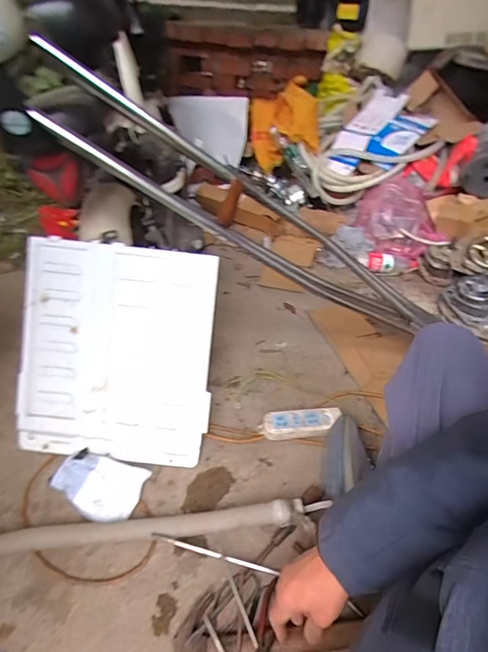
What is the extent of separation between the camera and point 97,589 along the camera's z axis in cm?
62.8

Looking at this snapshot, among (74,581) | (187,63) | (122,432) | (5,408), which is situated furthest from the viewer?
(187,63)

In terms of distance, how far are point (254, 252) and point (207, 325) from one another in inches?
7.13

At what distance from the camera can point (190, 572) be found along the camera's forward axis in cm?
64.8

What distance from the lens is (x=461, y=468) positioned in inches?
12.66

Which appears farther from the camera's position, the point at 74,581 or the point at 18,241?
the point at 18,241

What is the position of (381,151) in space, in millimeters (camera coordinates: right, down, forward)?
(471, -597, 1392)

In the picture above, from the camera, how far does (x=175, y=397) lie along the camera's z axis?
78.5cm

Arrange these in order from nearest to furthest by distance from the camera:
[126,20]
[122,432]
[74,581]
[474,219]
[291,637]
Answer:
[291,637] → [74,581] → [122,432] → [126,20] → [474,219]

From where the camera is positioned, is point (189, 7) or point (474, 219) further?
point (189, 7)

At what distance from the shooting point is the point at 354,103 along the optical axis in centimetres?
154.7

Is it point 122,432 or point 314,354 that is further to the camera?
point 314,354

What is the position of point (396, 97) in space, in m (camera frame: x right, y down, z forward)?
(0.552, -0.825, 1.467)

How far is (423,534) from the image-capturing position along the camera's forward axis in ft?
1.248

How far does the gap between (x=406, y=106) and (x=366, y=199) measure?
1.258 ft

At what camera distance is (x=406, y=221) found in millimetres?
1328

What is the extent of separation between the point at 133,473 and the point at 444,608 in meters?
0.599

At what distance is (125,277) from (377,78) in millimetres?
1264

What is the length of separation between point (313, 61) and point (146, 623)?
181.9 centimetres

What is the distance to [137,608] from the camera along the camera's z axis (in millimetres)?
611

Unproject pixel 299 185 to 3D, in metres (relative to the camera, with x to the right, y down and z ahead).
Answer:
(0.205, -0.517, 1.496)

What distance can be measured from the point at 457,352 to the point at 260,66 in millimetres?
1715

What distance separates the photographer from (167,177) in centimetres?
107.1
